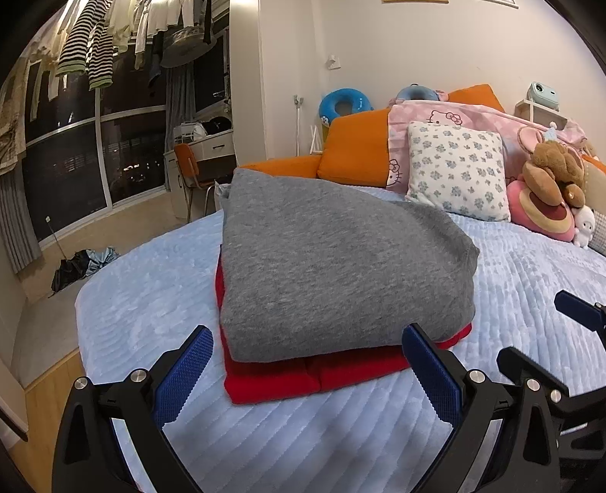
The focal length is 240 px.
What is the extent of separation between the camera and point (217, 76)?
1835 mm

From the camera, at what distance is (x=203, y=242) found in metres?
0.527

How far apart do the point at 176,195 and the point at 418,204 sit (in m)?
2.460

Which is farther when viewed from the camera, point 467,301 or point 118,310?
point 118,310

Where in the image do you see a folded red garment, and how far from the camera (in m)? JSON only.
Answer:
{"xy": [303, 373], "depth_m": 0.181}

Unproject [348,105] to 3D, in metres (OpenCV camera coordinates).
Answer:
(0.266, -0.851, 1.225)

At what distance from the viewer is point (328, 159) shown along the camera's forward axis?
1.093 metres

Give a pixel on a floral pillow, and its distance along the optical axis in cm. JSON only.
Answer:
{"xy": [458, 171], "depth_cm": 63.8}

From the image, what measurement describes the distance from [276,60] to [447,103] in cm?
98.4

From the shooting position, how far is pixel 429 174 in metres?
0.695

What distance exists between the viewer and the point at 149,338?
0.256 meters

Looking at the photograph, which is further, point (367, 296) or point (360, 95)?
point (360, 95)

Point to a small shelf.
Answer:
(540, 110)

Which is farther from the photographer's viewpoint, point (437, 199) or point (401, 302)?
point (437, 199)

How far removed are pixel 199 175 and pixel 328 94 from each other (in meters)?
1.194

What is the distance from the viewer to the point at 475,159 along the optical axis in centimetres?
61.8

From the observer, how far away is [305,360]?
18.6 cm

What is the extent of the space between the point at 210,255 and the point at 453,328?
17.70 inches

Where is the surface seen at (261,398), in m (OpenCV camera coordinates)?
(-0.038, 0.133, 0.176)

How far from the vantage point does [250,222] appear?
0.195 metres

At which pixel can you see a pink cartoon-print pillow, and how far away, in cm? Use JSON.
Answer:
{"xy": [456, 119], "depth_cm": 75.6}
